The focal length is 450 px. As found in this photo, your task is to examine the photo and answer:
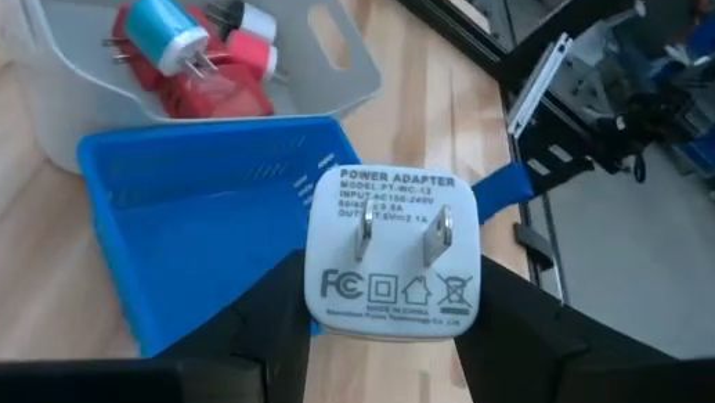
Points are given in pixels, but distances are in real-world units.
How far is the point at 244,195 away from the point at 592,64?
4615 mm

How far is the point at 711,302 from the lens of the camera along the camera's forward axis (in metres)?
3.510

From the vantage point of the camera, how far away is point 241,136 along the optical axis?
0.238 m

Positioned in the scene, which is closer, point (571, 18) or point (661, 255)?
point (571, 18)

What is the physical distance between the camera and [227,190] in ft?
0.909

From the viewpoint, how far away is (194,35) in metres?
0.245

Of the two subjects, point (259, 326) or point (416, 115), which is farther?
point (416, 115)

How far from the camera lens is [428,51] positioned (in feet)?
1.864

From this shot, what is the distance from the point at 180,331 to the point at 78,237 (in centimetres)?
6.8

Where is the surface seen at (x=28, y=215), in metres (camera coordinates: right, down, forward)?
(-0.155, 0.007, 0.205)

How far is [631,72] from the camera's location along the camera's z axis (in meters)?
3.686

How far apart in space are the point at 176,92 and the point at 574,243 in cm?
269.3

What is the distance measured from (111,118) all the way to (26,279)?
8.1 cm

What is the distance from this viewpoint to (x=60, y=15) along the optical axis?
262 millimetres

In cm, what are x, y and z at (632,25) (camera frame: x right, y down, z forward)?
(218.8, -139.9, 356.3)

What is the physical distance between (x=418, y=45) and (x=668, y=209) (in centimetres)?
440.5

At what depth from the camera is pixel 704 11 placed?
11.281 feet

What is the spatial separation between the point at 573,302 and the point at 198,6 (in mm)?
2356

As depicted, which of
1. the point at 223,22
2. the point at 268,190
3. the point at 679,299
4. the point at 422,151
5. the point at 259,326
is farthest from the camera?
the point at 679,299

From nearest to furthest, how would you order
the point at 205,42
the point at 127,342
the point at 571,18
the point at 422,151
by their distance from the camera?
the point at 127,342 < the point at 205,42 < the point at 422,151 < the point at 571,18

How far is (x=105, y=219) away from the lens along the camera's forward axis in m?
0.169

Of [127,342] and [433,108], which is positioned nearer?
[127,342]

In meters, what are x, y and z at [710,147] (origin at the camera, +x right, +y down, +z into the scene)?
(3.503, -0.539, 4.507)
